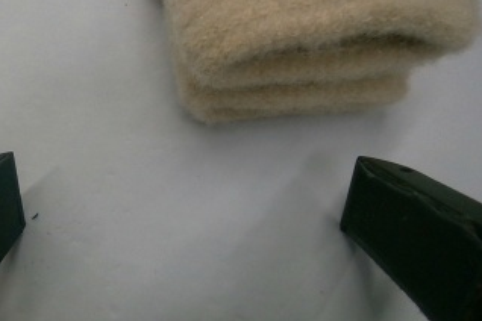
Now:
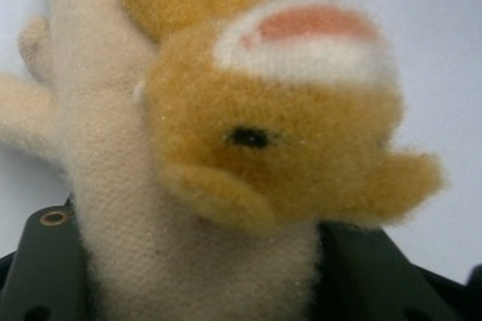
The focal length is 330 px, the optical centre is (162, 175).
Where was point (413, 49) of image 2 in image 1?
out of view
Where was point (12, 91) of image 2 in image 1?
out of view
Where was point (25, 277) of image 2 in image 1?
on the gripper
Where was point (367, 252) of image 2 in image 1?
on the gripper
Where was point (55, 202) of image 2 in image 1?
out of view
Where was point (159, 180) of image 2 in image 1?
out of view
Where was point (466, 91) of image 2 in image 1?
out of view
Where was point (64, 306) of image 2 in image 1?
on the gripper
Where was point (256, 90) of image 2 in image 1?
out of view
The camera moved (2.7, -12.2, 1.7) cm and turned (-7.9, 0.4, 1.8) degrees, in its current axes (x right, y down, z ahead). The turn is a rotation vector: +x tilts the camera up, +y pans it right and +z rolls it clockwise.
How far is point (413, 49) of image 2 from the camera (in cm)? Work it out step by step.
In image 1: out of view, so can't triangulate
Depth: about 13.2 cm
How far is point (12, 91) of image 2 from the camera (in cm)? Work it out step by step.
In image 1: out of view, so can't triangulate
Depth: about 9.6 cm
